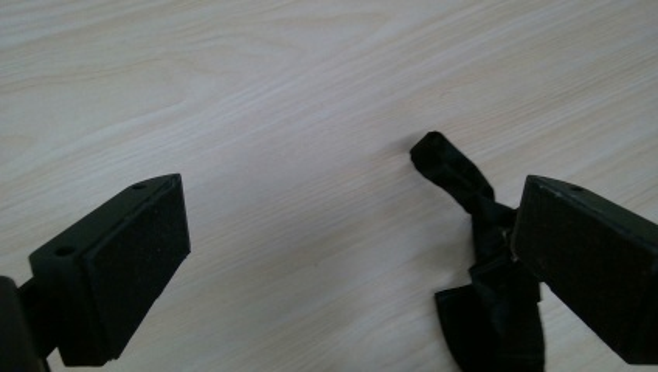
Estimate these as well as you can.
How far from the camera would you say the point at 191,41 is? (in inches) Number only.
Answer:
7.2
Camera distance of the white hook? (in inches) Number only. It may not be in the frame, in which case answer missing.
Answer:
missing
